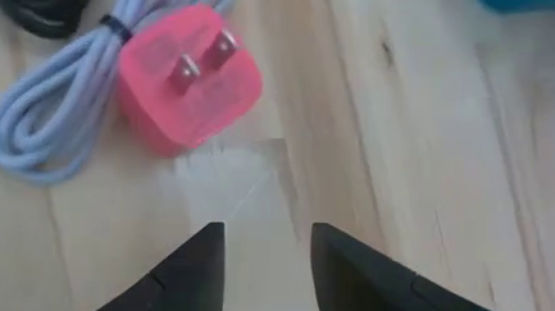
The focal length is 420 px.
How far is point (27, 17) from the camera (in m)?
0.126
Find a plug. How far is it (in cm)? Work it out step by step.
Pixel: (190, 82)
Endpoints: (148, 28), (219, 131)
Size in pixels = sqrt((219 - 148)^2 + (131 - 28)^2) = 125 px
True size: about 3.4 cm
Depth = focal length * true size / size in pixels = 420 * 3.4 / 125 = 11.4 cm
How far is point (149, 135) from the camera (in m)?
0.125
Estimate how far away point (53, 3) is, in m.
0.127
